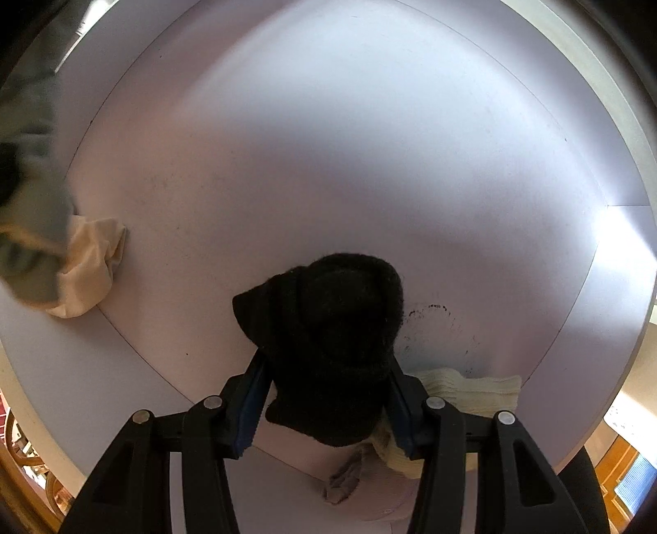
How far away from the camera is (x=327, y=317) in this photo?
0.093 metres

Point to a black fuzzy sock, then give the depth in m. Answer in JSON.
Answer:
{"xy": [333, 329], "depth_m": 0.094}

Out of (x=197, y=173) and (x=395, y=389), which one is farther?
(x=197, y=173)

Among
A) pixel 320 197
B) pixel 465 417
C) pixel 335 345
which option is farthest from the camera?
pixel 320 197

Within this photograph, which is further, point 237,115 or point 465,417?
point 237,115

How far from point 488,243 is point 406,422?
112 millimetres

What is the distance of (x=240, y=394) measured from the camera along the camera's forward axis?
8.0 cm

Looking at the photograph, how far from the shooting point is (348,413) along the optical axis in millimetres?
97

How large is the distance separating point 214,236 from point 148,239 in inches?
2.38

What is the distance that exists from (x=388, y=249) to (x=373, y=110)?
8.4 cm

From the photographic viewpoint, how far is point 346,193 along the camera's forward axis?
0.418ft

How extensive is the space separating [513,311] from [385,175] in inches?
4.61

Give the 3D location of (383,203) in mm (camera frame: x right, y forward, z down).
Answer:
(30, 127, -42)

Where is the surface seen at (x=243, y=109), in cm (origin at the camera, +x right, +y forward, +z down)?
(-5.3, 12.7, -11.1)

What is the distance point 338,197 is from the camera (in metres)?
0.128

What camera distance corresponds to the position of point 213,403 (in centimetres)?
7.2

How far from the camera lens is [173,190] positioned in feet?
0.449

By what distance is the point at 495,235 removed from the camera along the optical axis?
0.125 m
